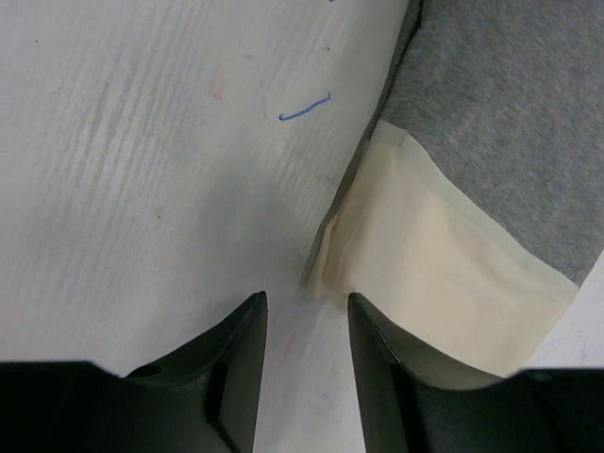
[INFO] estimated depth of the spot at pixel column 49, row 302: 6 in
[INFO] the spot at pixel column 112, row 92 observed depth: 5 in
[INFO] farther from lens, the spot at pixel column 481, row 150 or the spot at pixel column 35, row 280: the spot at pixel column 481, row 150
